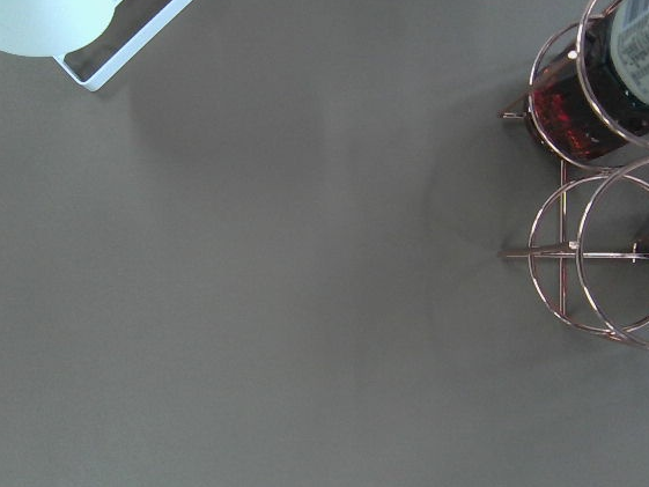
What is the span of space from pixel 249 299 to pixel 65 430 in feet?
0.486

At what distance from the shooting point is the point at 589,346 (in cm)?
34.7

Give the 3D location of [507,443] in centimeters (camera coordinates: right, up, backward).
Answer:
(11.9, -13.0, -34.6)

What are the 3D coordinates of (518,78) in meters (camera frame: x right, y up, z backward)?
(0.127, 0.108, -0.352)

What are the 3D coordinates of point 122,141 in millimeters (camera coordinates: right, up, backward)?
(-133, 67, -356)

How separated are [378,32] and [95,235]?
0.228m

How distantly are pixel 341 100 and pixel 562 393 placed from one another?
240 millimetres

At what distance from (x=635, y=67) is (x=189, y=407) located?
1.022 feet

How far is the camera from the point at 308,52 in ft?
1.164

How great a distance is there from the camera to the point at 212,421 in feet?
1.148

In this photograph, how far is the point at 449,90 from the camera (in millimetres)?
353

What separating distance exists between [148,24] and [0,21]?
0.376ft

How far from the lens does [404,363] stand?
1.144 ft

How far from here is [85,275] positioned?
13.94 inches

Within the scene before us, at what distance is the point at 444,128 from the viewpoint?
352mm

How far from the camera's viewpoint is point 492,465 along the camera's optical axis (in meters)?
0.346

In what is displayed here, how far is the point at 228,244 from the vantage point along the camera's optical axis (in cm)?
35.3

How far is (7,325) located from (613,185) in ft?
1.336
